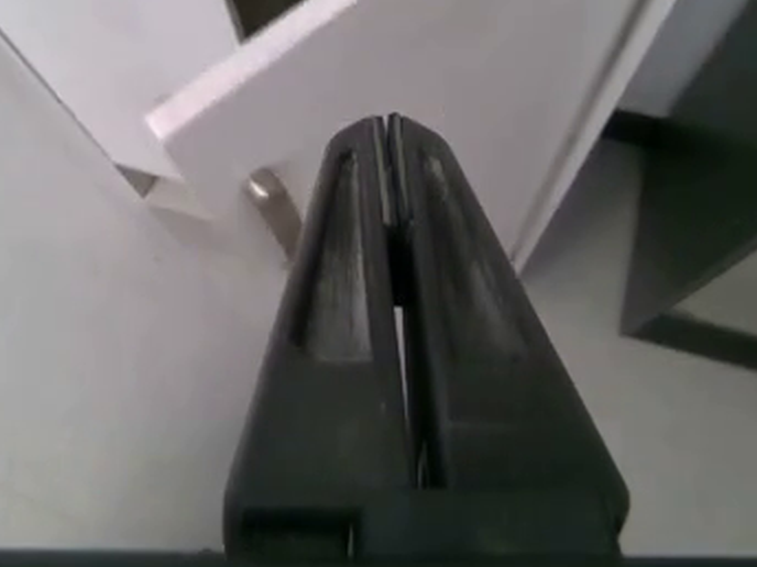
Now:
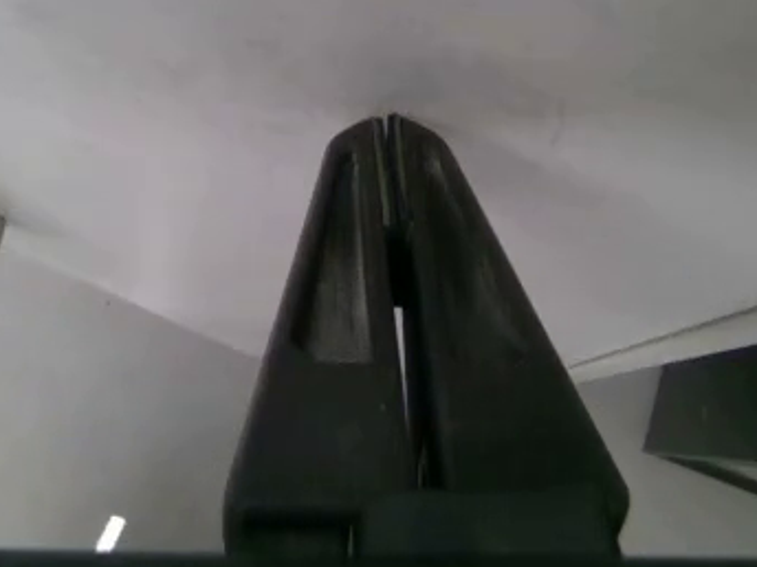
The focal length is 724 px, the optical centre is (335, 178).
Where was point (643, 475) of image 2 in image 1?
[622, 370]
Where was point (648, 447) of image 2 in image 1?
[624, 344]
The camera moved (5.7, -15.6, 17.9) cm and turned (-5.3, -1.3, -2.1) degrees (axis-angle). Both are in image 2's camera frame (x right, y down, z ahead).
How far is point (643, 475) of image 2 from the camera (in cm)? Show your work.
In image 1: (622, 370)
Lens distortion: small
Without the rotation = (622, 370) rotated by (5.3, 1.3, 2.1) degrees = (629, 312)
Parallax in y = 312 − 475 = -163 px
Pixels from centre = 312 − 178 = 134 px
Depth = (focal length × move down − pixels from centre × move ahead) / parallax = (724 × (-15.6) − 134 × 17.9) / (-163) = (-11294.4 − 2398.6) / (-163) = -13693 / (-163) = 84.0 cm
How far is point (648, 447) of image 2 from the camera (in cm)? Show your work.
In image 1: (624, 344)
Lens distortion: small
Without the rotation = (624, 344) rotated by (5.3, 1.3, 2.1) degrees = (633, 287)
Parallax in y = 287 − 447 = -160 px
Pixels from centre = 287 − 178 = 109 px
Depth = (focal length × move down − pixels from centre × move ahead) / parallax = (724 × (-15.6) − 109 × 17.9) / (-160) = (-11294.4 − 1951.1) / (-160) = -13245.5 / (-160) = 82.8 cm
